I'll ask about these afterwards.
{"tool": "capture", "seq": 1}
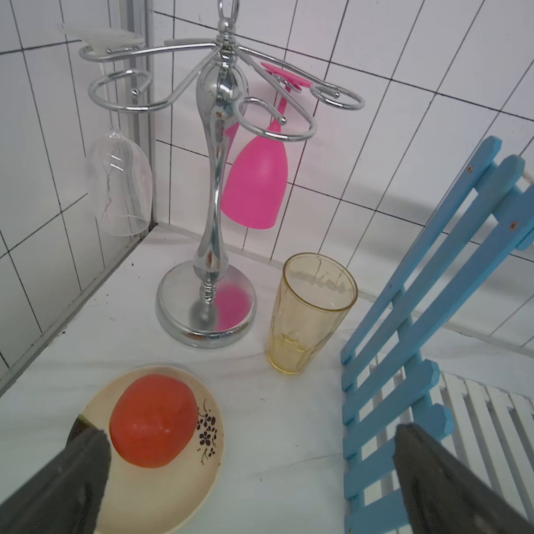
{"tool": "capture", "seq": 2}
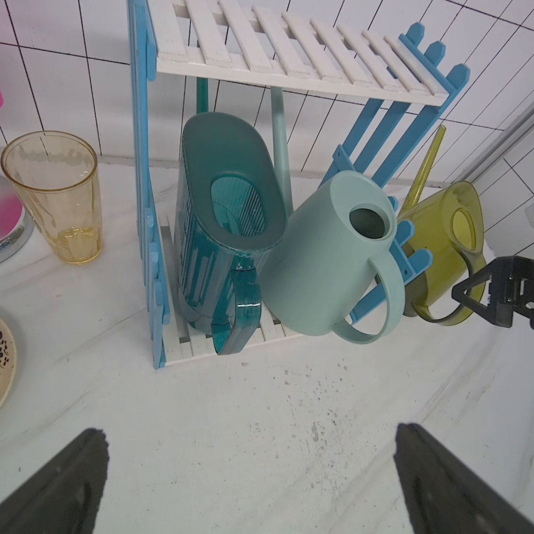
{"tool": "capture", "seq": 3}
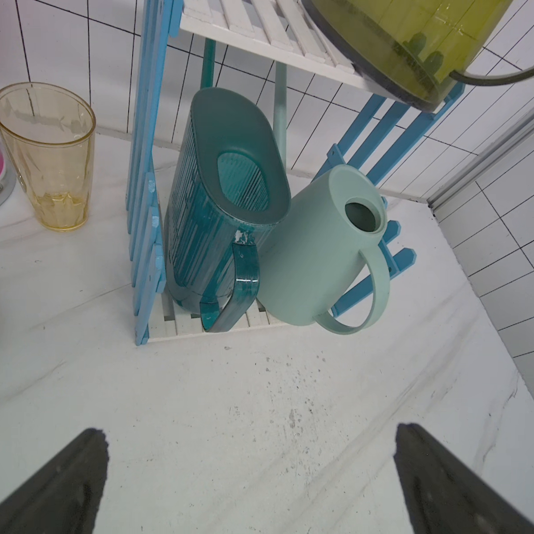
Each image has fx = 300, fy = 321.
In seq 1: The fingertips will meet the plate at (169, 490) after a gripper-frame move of 6 cm left, 21 cm down and 10 cm forward.
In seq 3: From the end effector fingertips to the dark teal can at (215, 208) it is 17 cm.
